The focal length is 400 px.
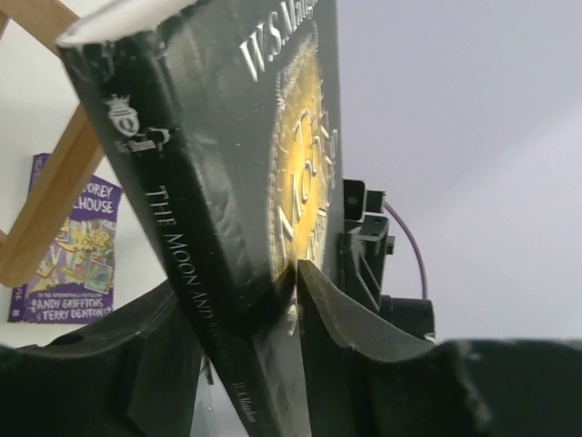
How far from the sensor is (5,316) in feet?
1.30

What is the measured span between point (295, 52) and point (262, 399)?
0.377 ft

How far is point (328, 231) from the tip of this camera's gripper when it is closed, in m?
0.08

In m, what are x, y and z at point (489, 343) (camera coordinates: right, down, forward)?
(0.017, 0.011, 0.035)

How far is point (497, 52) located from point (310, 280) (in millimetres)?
715

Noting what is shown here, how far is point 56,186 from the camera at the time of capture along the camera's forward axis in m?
0.27

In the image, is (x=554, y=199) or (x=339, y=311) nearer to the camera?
(x=339, y=311)

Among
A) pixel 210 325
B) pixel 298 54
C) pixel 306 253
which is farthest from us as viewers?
pixel 306 253

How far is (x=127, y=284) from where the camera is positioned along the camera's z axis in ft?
2.00

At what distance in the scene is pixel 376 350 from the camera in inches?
2.69

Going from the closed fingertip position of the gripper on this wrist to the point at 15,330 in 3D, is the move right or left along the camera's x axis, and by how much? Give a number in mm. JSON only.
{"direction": "left", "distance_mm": 286}

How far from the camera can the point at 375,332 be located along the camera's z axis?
0.08 metres

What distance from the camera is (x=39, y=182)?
275mm

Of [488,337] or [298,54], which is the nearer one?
[298,54]

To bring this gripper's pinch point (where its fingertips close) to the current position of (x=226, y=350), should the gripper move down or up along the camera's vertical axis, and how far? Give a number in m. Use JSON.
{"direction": "down", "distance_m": 0.018}

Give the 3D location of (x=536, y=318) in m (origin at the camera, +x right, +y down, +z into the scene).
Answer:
(0.474, 0.193, 0.783)

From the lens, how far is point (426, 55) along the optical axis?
677mm

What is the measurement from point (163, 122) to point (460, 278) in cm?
80.2

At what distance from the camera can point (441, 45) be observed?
67.6 cm

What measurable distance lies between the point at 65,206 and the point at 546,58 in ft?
2.46

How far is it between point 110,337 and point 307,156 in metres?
0.11

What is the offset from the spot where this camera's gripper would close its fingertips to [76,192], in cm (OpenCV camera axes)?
(-14.2, -3.7, 12.8)

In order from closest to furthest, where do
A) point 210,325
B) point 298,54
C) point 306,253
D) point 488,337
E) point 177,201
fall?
point 177,201
point 210,325
point 298,54
point 306,253
point 488,337

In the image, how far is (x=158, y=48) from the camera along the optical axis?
0.06 metres

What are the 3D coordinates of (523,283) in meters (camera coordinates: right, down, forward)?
(0.440, 0.124, 0.770)

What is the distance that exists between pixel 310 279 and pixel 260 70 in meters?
0.06
